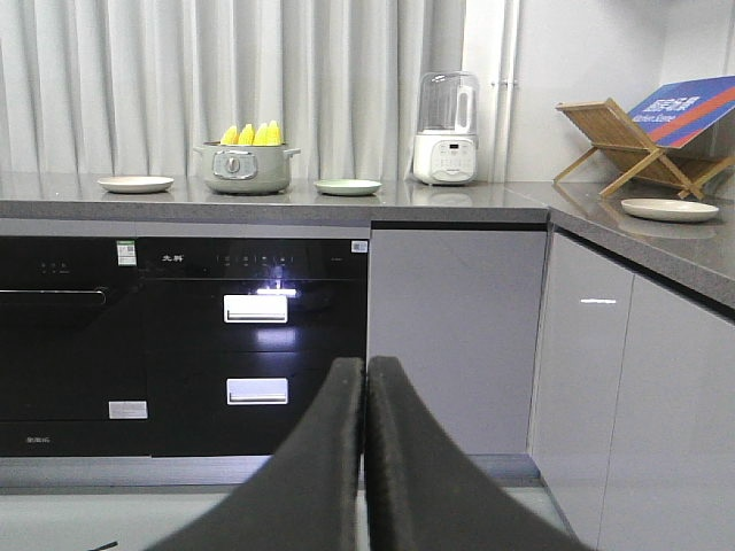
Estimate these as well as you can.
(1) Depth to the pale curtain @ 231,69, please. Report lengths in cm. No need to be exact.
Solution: 193
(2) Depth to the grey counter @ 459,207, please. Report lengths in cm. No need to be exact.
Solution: 146
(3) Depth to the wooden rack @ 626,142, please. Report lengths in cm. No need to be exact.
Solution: 173
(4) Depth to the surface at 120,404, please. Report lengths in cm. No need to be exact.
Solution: 156
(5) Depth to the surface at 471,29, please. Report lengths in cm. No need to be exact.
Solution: 198
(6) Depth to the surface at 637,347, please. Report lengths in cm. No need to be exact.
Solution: 106
